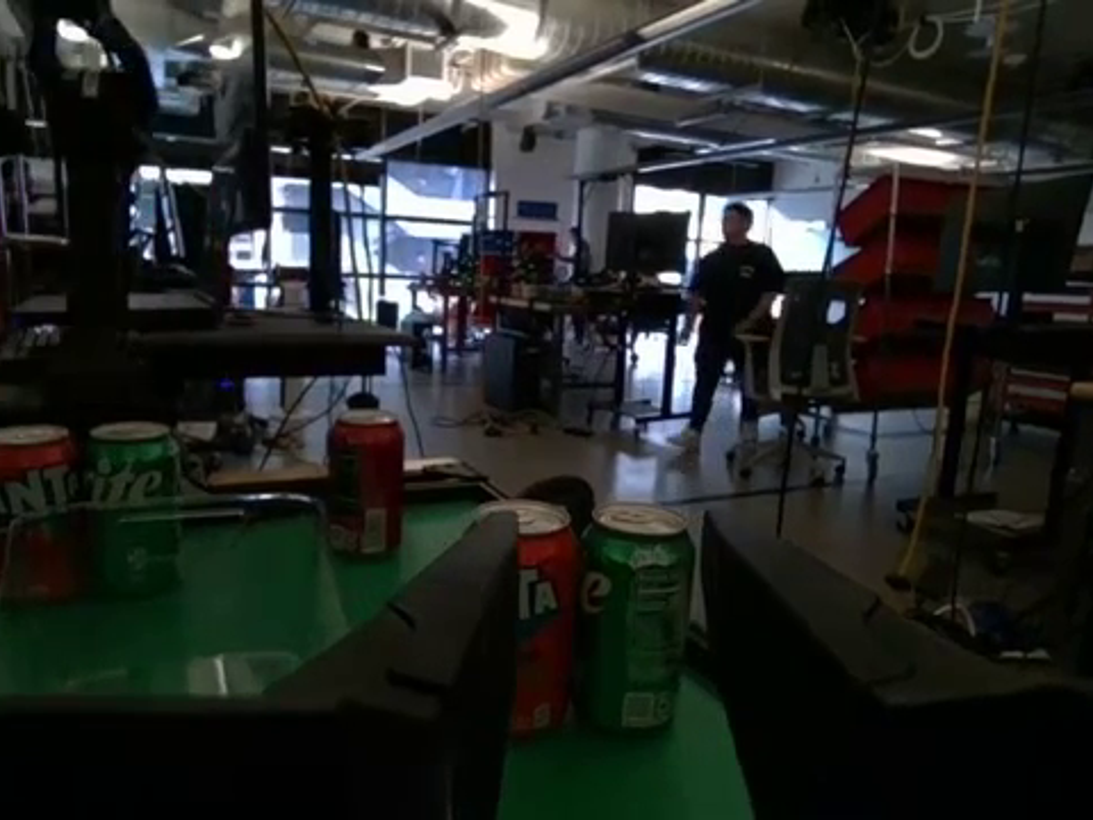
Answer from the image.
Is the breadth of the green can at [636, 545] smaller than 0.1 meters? Yes.
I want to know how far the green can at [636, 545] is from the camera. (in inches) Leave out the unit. 15.7
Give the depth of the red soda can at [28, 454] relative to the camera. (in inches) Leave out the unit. 19.7
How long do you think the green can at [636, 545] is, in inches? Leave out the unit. 4.9
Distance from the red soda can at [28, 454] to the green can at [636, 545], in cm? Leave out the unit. 41.2
